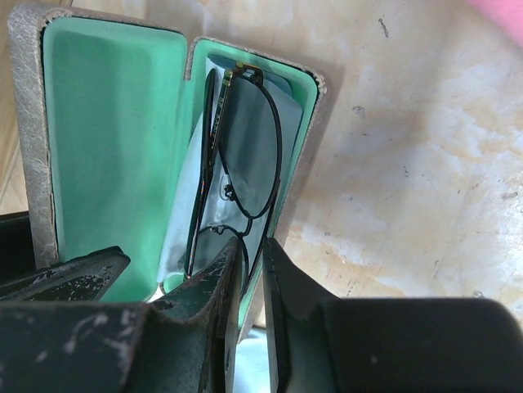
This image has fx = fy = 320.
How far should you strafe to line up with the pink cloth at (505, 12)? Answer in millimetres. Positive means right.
71

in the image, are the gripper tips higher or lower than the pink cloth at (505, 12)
lower

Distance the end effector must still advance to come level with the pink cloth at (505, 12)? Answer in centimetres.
1.6

